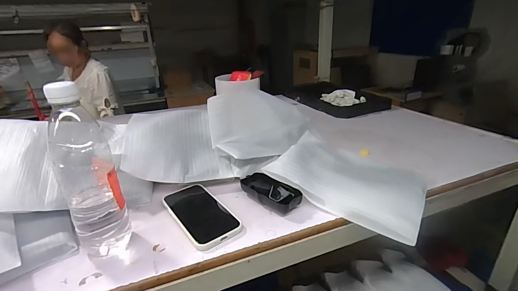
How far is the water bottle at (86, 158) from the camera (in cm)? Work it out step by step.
Edges: (59, 81), (110, 256)
Actual size ≈ 23.5 cm
Size in the image = √((110 - 59)² + (256 - 81)²) = 182 px
Focal length ≈ 280 px
Distance from the camera = focal length × actual size / size in the image = 280 × 23.5 / 182 = 36.2 cm
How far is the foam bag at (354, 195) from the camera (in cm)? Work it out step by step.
Edges: (264, 166), (420, 228)
Actual size ≈ 29.7 cm
Size in the image = √((420 - 264)² + (228 - 166)²) = 168 px
Distance from the camera = focal length × actual size / size in the image = 280 × 29.7 / 168 = 49.5 cm
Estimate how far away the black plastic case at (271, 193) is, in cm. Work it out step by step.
Edges: (240, 179), (297, 206)
Actual size ≈ 10.5 cm
Size in the image = √((297 - 240)² + (206 - 179)²) = 63 px
Distance from the camera = focal length × actual size / size in the image = 280 × 10.5 / 63 = 46.7 cm
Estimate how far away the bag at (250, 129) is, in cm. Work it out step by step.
Edges: (208, 124), (307, 124)
Actual size ≈ 20.0 cm
Size in the image = 307 - 208 = 99 px
Distance from the camera = focal length × actual size / size in the image = 280 × 20.0 / 99 = 56.6 cm
